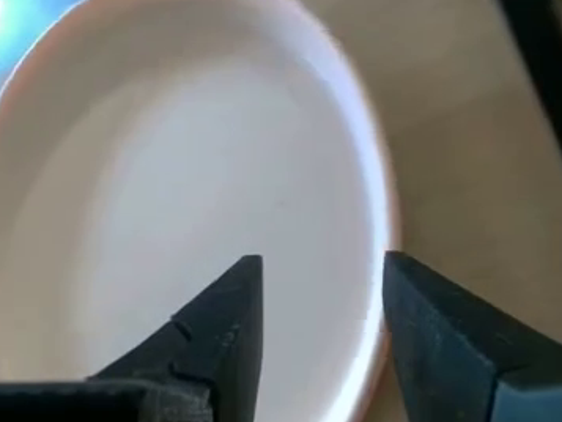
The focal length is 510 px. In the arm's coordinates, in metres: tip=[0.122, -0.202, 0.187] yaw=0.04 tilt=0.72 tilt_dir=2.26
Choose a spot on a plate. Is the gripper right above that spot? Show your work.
Plate: at (180, 150)
Where the gripper would land: (392, 278)
Offset right in the image ≈ -0.079 m
Offset up in the image ≈ 0.048 m
Image right, in the arm's axes = (cos(yaw), sin(yaw)) = (cos(0.04), sin(0.04)) = (0.999, 0.040)
Image up, in the arm's axes = (-sin(yaw), cos(yaw)) = (-0.040, 0.999)
Move = offset right × image right + offset up × image up = -0.079 × (0.999, 0.040) + 0.048 × (-0.040, 0.999) = (-0.081, 0.045) m
Target = tip + move = (0.122, -0.202) + (-0.081, 0.045) = (0.041, -0.157) m
Distance to move = √((-0.081)² + 0.045²) = 0.093 m
Lined up (within 0.02 m)? 0.093 ≥ 0.02, so no
